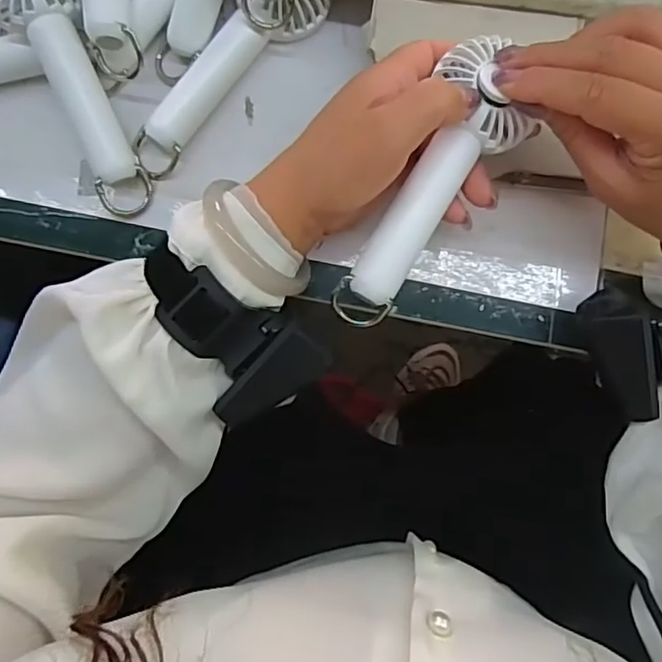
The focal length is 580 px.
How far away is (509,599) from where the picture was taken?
285 mm

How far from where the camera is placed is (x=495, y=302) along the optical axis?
1.118 feet

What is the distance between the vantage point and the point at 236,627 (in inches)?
9.56

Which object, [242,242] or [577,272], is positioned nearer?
[242,242]

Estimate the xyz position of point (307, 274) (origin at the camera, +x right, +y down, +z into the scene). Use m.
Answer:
(-0.013, -0.032, 0.317)

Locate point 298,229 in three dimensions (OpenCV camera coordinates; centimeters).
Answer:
(-1.6, -5.0, 27.8)

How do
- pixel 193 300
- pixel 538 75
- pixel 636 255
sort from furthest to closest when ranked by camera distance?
pixel 636 255 > pixel 193 300 > pixel 538 75

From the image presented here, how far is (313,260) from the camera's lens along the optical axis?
32.8cm

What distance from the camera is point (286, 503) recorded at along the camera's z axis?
1.663 feet

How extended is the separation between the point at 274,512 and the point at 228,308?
10.47 inches

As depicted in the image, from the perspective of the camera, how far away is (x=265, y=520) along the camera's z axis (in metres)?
0.49

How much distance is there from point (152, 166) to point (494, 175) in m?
0.21

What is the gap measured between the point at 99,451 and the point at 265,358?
93 mm

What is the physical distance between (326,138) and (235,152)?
10.6cm

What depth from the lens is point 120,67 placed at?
1.082ft

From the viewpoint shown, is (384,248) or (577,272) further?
(577,272)

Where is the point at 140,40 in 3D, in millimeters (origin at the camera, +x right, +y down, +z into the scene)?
(-112, -172, 326)

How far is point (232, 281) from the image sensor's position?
281mm

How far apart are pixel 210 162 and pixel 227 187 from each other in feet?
0.21

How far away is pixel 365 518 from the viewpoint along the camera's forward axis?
0.54 metres

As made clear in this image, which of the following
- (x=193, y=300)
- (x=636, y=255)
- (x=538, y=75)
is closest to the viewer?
(x=538, y=75)

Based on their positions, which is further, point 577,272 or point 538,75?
point 577,272

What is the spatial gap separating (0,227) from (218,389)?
168 mm
